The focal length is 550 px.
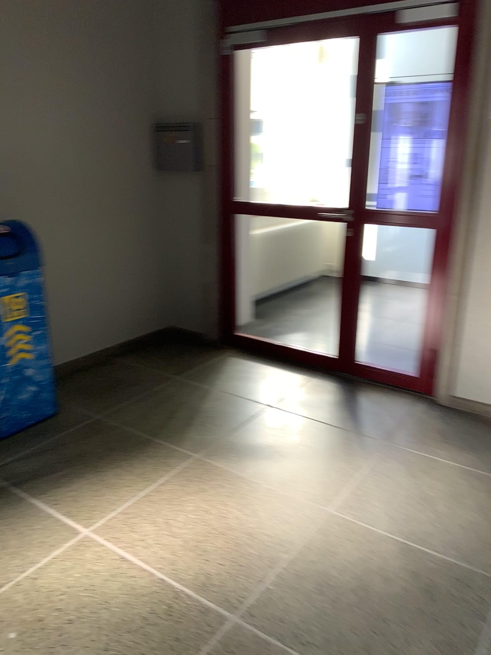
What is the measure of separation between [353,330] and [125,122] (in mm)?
2099

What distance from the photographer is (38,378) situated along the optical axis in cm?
292

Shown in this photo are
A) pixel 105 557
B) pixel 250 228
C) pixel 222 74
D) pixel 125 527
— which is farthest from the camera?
pixel 250 228

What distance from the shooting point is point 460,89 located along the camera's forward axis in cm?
283

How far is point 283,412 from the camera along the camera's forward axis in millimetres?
3154

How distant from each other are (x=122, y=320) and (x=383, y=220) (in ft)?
6.56

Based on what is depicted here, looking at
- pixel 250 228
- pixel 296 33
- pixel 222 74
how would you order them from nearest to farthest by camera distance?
1. pixel 296 33
2. pixel 222 74
3. pixel 250 228

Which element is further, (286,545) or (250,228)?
(250,228)

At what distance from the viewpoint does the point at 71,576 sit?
6.33 ft

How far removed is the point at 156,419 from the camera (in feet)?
9.99

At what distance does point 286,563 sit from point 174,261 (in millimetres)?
2755

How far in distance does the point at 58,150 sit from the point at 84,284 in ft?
2.85

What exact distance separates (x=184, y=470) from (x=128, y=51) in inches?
110

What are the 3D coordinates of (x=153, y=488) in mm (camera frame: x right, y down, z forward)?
(-414, 724, 2422)

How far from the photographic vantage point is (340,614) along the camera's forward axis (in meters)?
1.78

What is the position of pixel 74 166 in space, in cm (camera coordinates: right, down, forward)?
(-109, -101, 346)

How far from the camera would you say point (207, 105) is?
3.79m

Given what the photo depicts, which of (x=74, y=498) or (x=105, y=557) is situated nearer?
(x=105, y=557)

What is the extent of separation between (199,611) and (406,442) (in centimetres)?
147

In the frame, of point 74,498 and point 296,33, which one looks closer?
point 74,498

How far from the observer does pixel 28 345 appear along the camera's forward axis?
2844mm

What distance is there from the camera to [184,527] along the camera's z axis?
2.18 m

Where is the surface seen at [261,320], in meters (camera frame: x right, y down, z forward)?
(0.13, -0.05, 4.92)
